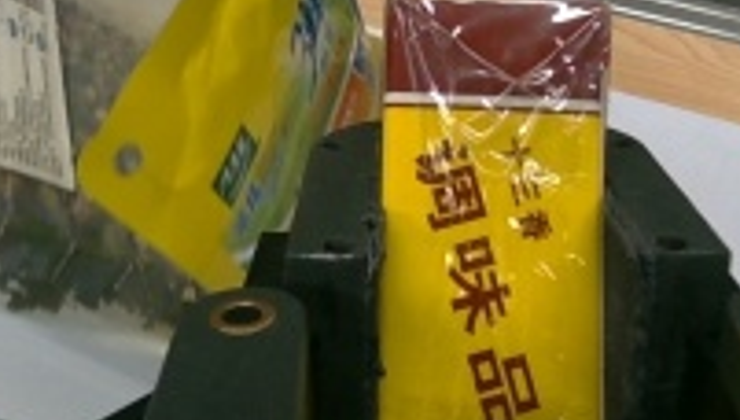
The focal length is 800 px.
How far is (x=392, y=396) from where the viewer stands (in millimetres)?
88

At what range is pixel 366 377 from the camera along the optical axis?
80 millimetres

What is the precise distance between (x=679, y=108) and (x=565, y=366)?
1.164ft

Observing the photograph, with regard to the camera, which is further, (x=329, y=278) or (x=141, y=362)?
(x=141, y=362)

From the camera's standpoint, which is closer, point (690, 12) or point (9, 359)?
point (9, 359)

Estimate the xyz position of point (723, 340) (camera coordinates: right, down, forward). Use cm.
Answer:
(3.2, 1.2, 7.1)

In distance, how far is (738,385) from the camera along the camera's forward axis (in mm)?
68

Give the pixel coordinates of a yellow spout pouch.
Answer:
[230,90]

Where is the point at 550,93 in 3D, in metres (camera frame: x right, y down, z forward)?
(0.020, -0.013, 0.088)

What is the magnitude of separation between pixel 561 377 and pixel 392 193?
0.089 ft

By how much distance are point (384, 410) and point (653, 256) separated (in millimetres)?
33

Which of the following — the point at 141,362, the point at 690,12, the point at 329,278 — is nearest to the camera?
the point at 329,278

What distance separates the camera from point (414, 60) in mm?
89

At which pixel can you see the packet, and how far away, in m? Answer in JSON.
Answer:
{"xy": [495, 285], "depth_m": 0.088}

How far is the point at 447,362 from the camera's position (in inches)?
3.46

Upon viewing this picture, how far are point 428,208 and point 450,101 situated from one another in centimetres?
1.2

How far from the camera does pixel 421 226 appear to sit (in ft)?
0.289

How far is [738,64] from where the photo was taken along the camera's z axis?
1.451ft

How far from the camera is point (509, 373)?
0.288 feet
